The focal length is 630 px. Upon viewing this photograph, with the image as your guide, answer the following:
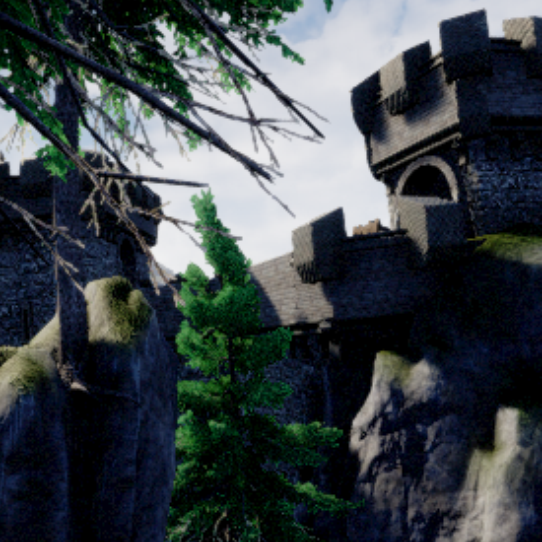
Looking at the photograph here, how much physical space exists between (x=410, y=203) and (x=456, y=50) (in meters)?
5.14

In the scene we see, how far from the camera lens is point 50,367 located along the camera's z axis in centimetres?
542

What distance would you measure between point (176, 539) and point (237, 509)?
157cm

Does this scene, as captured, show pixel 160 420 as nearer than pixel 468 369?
Yes

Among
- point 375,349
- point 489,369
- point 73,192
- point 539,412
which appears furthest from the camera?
point 375,349

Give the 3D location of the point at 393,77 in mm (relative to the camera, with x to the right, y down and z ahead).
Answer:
(4108, -6714, 23193)

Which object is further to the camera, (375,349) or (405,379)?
(375,349)

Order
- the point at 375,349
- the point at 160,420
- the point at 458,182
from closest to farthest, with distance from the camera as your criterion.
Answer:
the point at 160,420 < the point at 375,349 < the point at 458,182

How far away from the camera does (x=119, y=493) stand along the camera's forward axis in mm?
5278

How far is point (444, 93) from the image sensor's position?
21.7m

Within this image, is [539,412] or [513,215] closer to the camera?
[539,412]

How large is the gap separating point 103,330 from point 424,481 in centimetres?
1248

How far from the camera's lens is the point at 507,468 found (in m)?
15.1

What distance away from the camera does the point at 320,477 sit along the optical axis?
19.4m

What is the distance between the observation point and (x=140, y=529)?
17.8 ft

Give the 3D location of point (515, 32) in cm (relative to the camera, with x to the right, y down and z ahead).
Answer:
(775, -768, 2203)

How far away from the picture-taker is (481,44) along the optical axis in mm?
20366

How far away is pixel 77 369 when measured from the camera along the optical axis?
572 centimetres

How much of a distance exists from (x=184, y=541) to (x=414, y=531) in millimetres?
5703

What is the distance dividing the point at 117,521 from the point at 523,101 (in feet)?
65.9

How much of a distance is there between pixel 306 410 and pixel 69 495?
17444 mm

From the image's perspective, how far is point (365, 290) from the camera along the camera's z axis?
66.0 ft

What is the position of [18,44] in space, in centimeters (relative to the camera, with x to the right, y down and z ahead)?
(-142, -126, 343)
